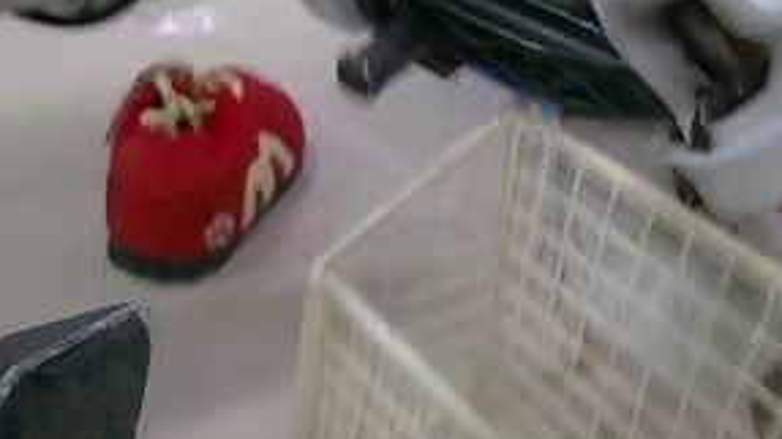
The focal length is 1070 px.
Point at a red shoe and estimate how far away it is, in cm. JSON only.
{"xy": [202, 143], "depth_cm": 43.1}
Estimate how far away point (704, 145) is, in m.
0.228
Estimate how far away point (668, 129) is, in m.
0.253
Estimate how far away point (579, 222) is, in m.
0.289
